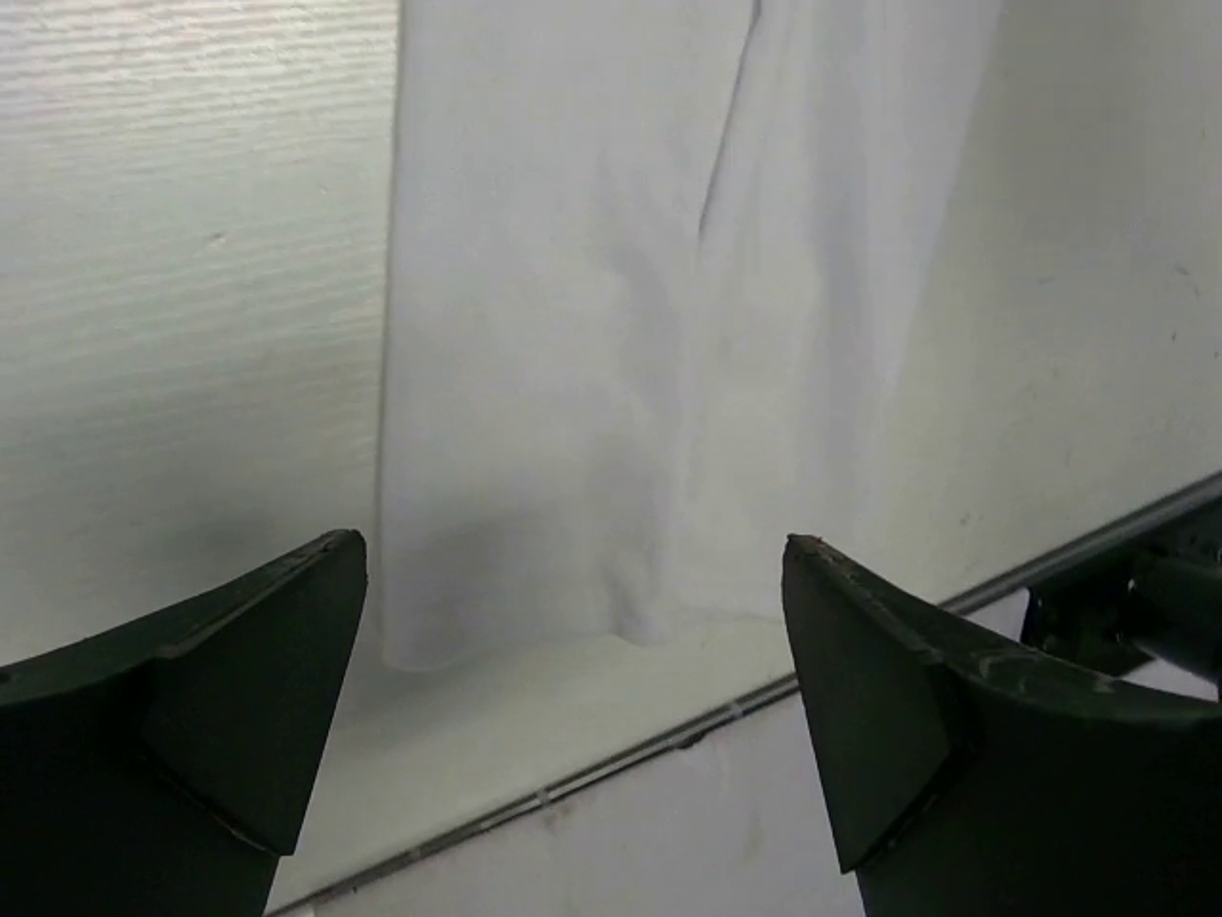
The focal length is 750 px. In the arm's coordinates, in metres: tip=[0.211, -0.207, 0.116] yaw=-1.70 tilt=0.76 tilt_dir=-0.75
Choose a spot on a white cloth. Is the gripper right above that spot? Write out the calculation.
White cloth: pixel (669, 205)
Where the gripper would land: (424, 435)
Gap right in the image: about 0.087 m
Gap up in the image: about 0.070 m
Image right, in the arm's axes = (cos(yaw), sin(yaw)) = (cos(-1.70), sin(-1.70)) = (-0.129, -0.992)
Image up, in the arm's axes = (-sin(yaw), cos(yaw)) = (0.992, -0.129)
Move = gap right * image right + gap up * image up = 0.087 * (-0.129, -0.992) + 0.070 * (0.992, -0.129) = (0.058, -0.095) m
Target = tip + move = (0.211, -0.207) + (0.058, -0.095) = (0.269, -0.302) m
Distance to move = sqrt(0.058^2 + (-0.095)^2) = 0.111 m
Lined up (within 0.02 m)? 0.111 >= 0.02, so no
